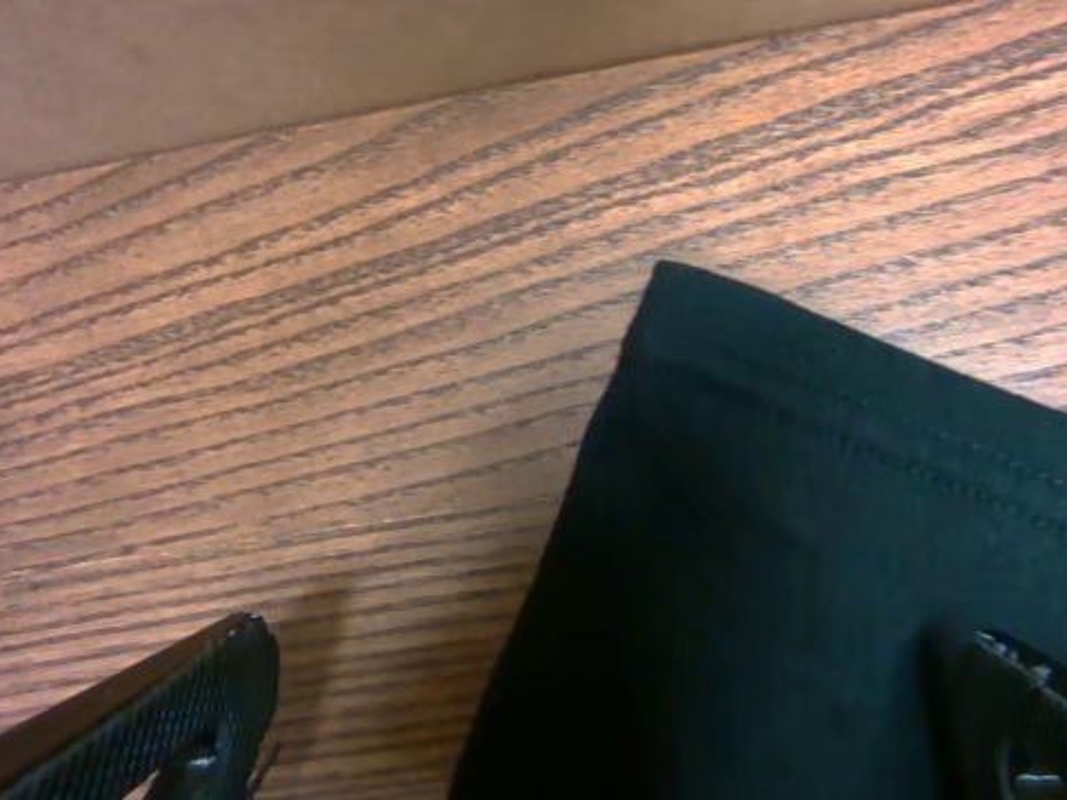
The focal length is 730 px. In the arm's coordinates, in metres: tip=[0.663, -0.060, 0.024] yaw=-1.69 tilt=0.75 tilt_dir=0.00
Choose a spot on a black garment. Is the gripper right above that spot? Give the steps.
Black garment: pixel (828, 496)
Going straight down, the gripper lands at: (628, 650)
Error right in the image: about 0.032 m
Error up in the image: about 0.024 m
Image right, in the arm's axes = (cos(yaw), sin(yaw)) = (cos(-1.69), sin(-1.69)) = (-0.119, -0.993)
Image up, in the arm's axes = (-sin(yaw), cos(yaw)) = (0.993, -0.119)
Move = error right * image right + error up * image up = 0.032 * (-0.119, -0.993) + 0.024 * (0.993, -0.119) = (0.020, -0.035) m
New position = tip + move = (0.663, -0.060) + (0.020, -0.035) = (0.683, -0.095) m
Length of the move = sqrt(0.020^2 + (-0.035)^2) = 0.040 m
Lined up (within 0.02 m)? 0.040 >= 0.02, so no
